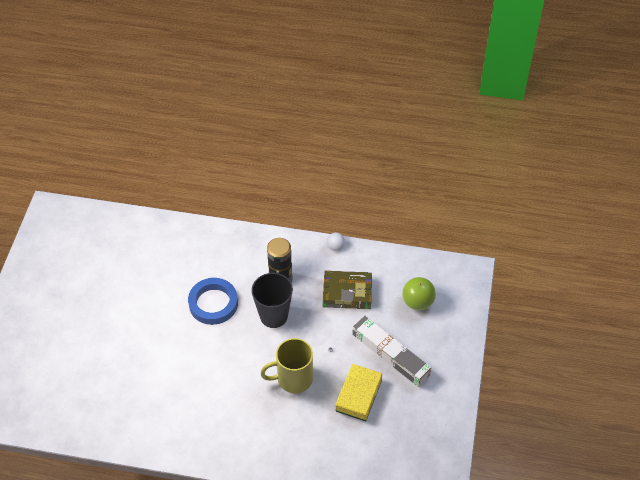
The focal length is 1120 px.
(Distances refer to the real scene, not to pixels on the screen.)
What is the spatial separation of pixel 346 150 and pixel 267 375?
4.794 ft

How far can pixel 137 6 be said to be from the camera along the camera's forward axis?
415.0 centimetres

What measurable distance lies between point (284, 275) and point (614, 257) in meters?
1.40

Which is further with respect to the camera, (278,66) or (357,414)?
(278,66)

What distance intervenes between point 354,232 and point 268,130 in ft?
1.69

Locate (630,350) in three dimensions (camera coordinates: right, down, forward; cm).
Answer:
(91.2, 32.5, 328.4)

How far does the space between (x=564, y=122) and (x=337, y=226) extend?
0.89 meters

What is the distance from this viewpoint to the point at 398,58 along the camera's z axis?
3988mm

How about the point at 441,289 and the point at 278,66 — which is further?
the point at 278,66

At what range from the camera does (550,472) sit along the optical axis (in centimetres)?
306.0

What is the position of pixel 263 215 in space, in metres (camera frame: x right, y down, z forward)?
(-0.181, -0.078, 3.579)

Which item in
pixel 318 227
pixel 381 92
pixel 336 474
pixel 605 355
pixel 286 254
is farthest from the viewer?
pixel 381 92

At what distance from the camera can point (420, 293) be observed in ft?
8.08

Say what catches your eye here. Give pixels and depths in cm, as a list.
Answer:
- ball (335,241): 257.8 cm
- sponge (358,392): 235.7 cm

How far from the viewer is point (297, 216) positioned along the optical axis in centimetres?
357.7

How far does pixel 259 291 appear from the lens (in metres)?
2.46

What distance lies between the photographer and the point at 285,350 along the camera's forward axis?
2379mm

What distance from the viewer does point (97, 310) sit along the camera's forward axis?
99.05 inches
